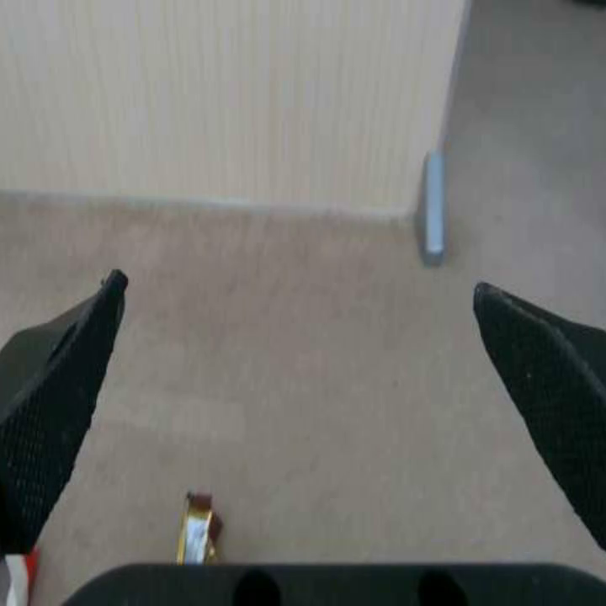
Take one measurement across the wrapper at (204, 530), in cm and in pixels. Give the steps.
Physical size ≈ 4.0 cm
Endpoints: (181, 527), (220, 532)
Size in pixels = √((220 − 181)² + (532 − 527)²) = 39 px
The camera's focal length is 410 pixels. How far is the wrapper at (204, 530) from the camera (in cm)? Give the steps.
Distance from the camera = focal length × physical size / size in pixels = 410 × 4.0 / 39 = 42.1 cm
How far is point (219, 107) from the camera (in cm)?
80.9
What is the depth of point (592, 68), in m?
1.60
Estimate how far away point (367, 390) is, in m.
0.59
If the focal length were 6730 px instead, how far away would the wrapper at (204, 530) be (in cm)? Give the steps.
Distance from the camera = focal length × physical size / size in pixels = 6730 × 4.0 / 39 = 690.3 cm
